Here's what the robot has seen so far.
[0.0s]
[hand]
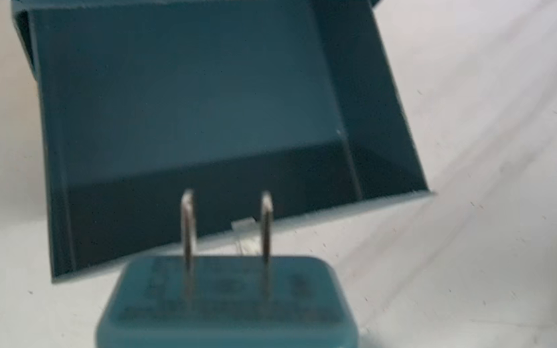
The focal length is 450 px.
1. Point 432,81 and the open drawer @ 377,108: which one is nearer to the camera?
The open drawer @ 377,108.
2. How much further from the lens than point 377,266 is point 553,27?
15.0 cm.
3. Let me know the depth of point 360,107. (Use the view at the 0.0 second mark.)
28.5 cm.
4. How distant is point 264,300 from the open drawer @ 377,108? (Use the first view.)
21.0 cm.
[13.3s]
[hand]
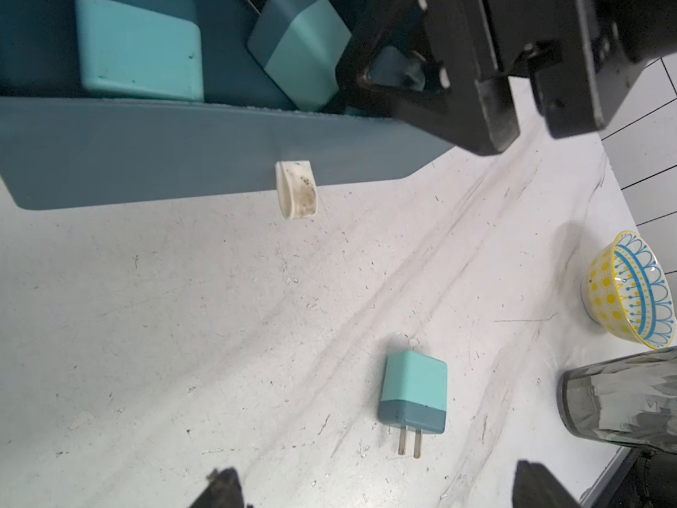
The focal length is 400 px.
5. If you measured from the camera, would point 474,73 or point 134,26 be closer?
Point 474,73.
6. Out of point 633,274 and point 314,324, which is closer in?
Point 314,324.
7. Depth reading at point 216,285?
24.3 cm.
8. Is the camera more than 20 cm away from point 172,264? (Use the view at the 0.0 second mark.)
No.
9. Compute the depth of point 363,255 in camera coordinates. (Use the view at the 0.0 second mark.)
37.1 cm.
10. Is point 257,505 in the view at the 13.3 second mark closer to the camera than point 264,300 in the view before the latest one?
No.
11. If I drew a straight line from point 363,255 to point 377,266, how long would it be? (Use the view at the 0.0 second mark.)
1.4 cm.
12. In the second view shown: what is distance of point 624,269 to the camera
42.6 cm.
